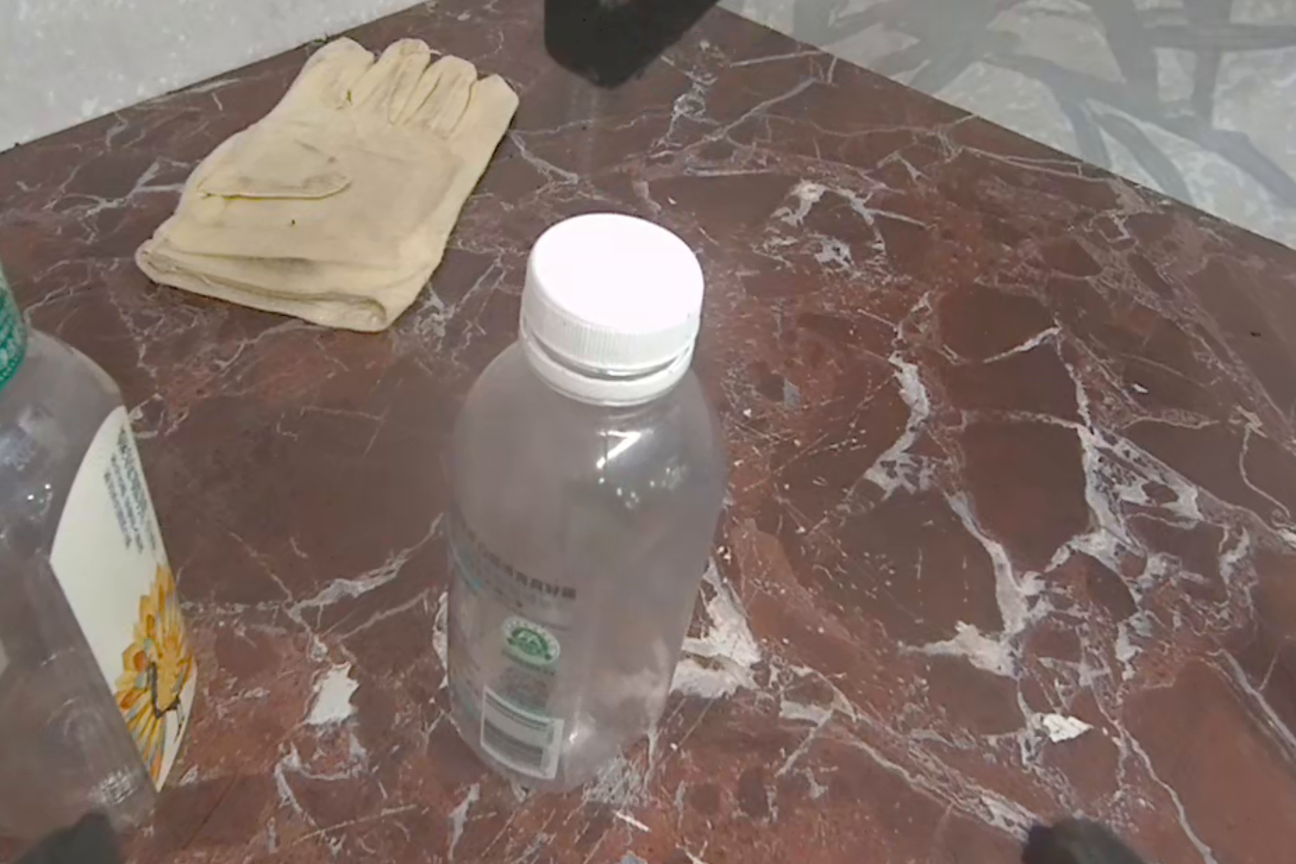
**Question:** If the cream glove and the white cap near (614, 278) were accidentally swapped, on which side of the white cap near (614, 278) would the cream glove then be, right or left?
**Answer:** Right

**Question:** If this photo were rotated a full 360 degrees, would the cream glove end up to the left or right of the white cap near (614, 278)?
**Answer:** Left

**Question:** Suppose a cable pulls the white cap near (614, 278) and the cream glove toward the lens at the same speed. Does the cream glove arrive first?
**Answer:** No

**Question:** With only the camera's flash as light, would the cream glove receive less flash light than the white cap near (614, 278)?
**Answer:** Yes

